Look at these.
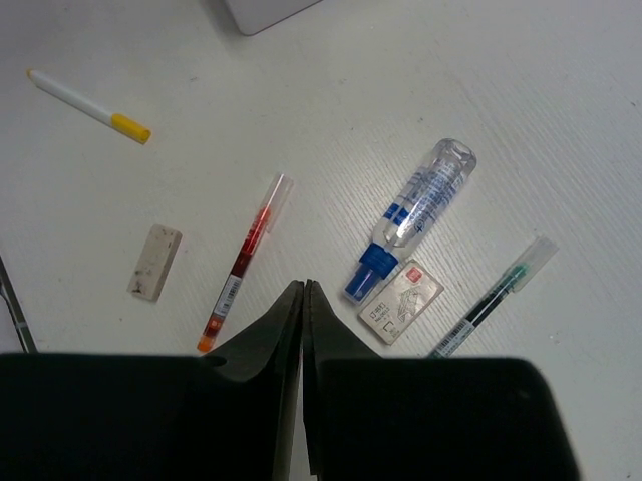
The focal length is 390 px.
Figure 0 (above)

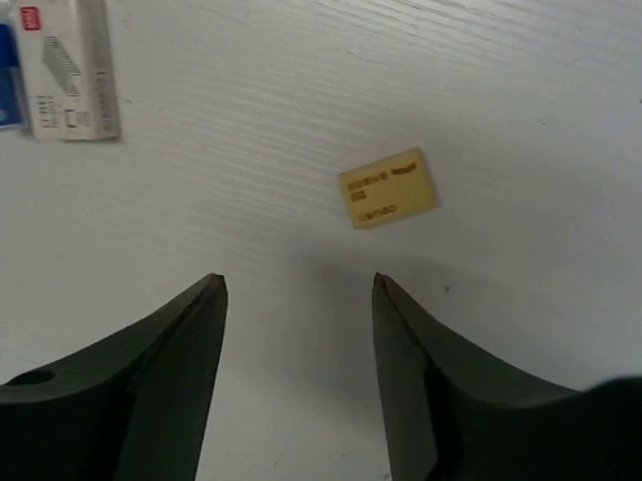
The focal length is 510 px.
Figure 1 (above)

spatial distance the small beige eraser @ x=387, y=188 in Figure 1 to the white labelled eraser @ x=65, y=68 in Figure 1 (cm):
13.2
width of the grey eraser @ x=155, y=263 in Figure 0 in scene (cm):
2.3
